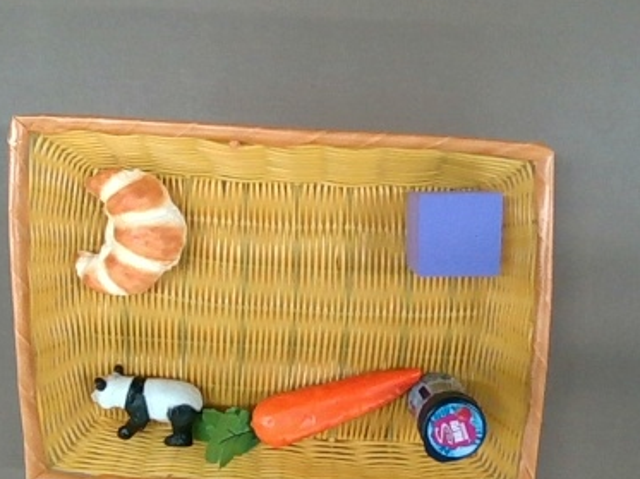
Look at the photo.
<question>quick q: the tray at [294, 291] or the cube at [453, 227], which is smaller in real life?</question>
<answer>the cube</answer>
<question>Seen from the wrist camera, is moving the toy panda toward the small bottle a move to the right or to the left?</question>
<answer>right</answer>
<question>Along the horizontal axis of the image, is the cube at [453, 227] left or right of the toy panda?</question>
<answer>right</answer>
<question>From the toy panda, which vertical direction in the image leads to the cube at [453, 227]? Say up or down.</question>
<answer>up</answer>
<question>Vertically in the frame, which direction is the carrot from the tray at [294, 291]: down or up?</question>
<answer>down</answer>
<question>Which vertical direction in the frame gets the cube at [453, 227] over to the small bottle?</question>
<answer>down</answer>
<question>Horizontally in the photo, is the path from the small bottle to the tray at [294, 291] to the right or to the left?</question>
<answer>left</answer>
